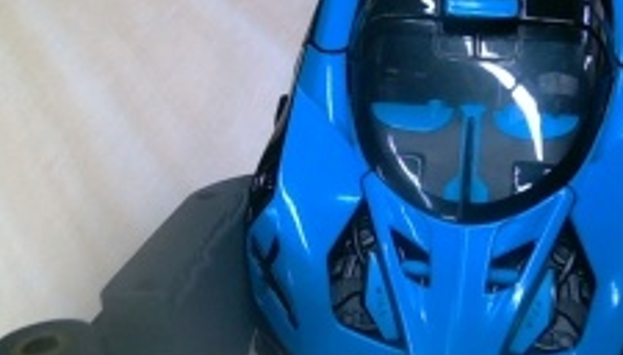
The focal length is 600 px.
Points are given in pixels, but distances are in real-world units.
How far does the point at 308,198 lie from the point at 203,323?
2.0cm

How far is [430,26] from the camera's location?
84 mm

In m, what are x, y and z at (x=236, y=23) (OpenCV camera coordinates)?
(-0.017, -0.037, 0.150)

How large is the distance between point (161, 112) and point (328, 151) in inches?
2.65

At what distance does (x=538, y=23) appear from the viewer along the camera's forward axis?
0.08m

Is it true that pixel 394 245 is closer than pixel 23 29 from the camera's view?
Yes

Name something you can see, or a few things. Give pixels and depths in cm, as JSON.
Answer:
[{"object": "blue toy car", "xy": [483, 148], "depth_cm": 7.7}]

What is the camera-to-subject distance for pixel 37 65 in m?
0.15

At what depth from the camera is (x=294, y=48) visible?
0.14 metres

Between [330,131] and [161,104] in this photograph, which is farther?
[161,104]

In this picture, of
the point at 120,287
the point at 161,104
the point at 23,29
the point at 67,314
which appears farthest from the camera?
the point at 23,29

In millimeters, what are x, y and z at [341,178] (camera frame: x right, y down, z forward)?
(4, 0, 81)

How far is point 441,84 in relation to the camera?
0.08 meters

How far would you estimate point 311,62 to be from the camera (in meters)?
0.09

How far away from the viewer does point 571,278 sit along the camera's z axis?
69 millimetres

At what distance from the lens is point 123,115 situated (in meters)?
0.14

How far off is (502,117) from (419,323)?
1.14 inches
